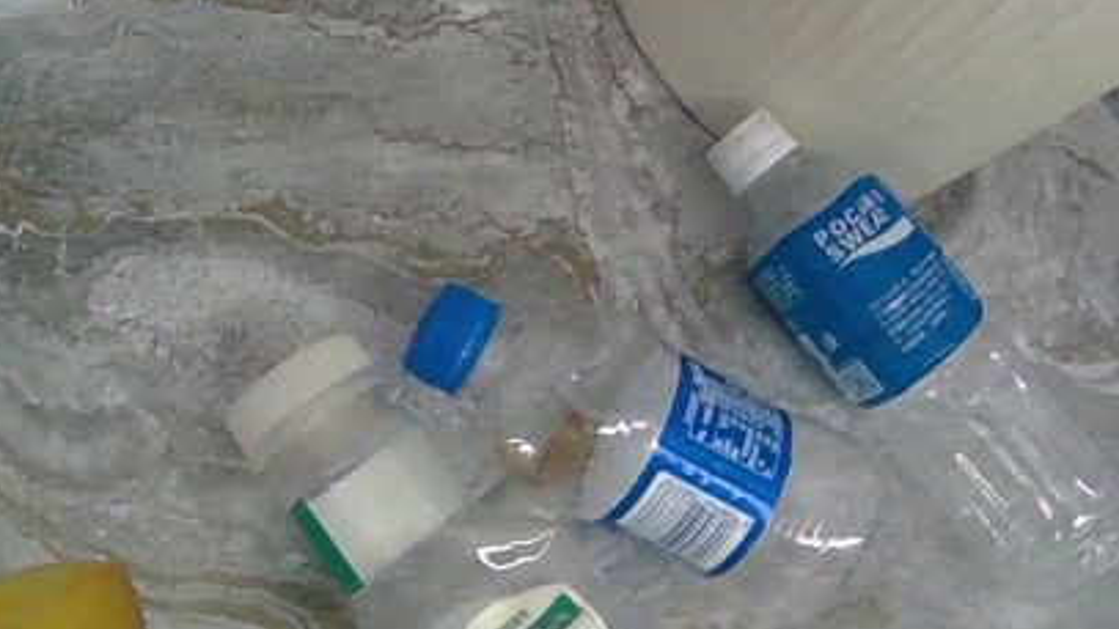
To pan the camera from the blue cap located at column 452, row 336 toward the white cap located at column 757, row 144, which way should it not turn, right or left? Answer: left
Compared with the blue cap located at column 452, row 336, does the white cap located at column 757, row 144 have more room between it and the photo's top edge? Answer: no
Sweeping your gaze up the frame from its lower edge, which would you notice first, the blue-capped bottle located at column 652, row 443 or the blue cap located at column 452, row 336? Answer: the blue-capped bottle
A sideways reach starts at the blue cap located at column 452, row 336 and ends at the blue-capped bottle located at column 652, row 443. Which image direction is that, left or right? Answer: right
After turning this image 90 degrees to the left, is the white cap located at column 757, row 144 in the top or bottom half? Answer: top
